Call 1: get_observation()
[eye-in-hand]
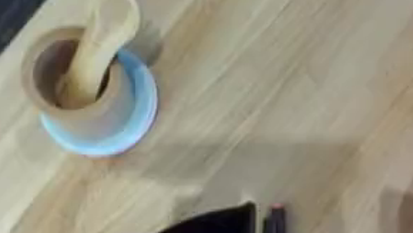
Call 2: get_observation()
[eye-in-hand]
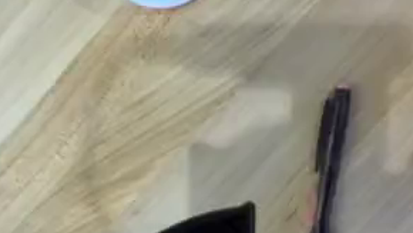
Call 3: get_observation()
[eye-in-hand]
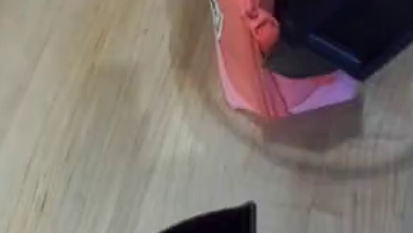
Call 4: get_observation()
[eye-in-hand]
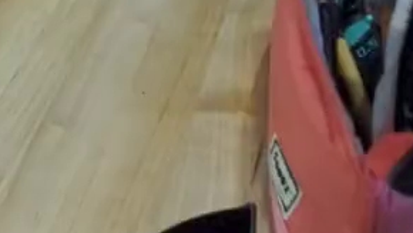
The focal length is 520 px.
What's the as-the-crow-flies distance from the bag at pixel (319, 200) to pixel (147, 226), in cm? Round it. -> 11 cm
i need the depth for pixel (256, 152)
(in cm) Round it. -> 31 cm
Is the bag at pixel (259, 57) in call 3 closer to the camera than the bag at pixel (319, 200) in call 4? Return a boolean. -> false
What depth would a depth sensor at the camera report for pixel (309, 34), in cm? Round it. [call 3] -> 18 cm
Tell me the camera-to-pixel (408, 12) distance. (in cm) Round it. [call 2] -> 32 cm
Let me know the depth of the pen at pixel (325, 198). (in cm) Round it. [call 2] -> 32 cm
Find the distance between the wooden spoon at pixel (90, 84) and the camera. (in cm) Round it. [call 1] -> 32 cm
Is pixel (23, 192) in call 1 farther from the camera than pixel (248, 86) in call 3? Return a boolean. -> true
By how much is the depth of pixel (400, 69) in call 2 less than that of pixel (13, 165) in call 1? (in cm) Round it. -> 6 cm
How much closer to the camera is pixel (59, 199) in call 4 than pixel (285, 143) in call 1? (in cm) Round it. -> 7 cm
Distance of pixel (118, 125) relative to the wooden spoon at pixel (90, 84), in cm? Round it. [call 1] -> 4 cm
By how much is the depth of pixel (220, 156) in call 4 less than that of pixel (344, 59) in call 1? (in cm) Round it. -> 7 cm
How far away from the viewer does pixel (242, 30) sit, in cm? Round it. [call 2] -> 34 cm
